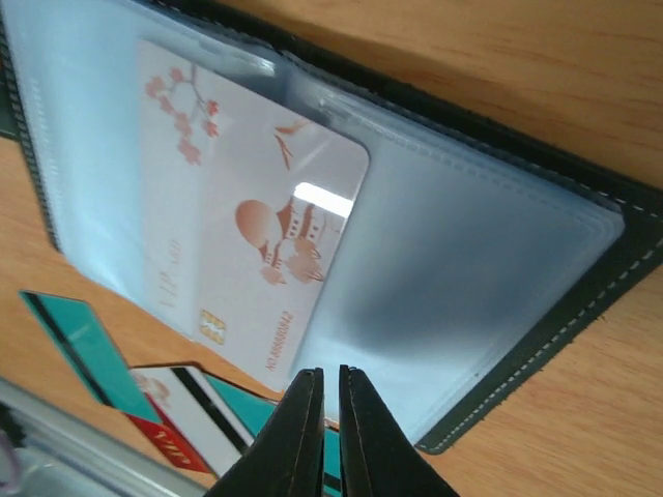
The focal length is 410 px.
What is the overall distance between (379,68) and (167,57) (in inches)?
1.76

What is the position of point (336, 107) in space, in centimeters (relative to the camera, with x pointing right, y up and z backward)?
(0.1, 2.5, -7.5)

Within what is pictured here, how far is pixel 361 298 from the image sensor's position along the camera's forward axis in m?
0.095

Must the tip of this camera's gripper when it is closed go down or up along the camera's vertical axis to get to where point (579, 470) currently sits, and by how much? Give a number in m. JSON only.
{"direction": "down", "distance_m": 0.030}

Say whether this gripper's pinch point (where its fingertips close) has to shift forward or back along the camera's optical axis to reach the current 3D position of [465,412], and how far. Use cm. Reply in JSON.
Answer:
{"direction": "forward", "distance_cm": 2.1}

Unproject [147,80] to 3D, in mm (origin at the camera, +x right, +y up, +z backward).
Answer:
(-40, 36, -89)

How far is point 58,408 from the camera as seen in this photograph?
29.8 cm

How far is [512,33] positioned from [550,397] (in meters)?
0.087

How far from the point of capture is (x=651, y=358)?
0.087 metres

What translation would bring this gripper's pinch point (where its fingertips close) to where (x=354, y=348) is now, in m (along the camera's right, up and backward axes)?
(0.006, 0.007, -0.012)

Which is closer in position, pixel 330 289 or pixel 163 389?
pixel 330 289

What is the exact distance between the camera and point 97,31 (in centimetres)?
9.1

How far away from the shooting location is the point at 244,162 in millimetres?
88

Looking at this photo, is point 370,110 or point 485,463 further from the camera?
point 485,463

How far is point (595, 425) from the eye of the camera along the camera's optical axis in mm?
103

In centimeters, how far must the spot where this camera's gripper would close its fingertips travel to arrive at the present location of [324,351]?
1.8

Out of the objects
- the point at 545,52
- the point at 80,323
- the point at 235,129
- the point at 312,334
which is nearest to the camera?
the point at 545,52

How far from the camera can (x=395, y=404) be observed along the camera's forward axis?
0.121 m

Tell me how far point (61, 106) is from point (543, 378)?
0.481ft

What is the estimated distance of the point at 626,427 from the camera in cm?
9.9

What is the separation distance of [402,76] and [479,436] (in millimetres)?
107

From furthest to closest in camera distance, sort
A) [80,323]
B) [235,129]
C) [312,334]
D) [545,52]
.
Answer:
[80,323] → [312,334] → [235,129] → [545,52]

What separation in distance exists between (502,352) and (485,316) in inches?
0.58

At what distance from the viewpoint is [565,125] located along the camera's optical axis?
6.9 cm

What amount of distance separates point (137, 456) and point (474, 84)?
31.6 centimetres

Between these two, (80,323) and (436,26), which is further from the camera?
(80,323)

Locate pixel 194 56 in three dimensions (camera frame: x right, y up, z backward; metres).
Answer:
(-0.027, 0.038, -0.082)
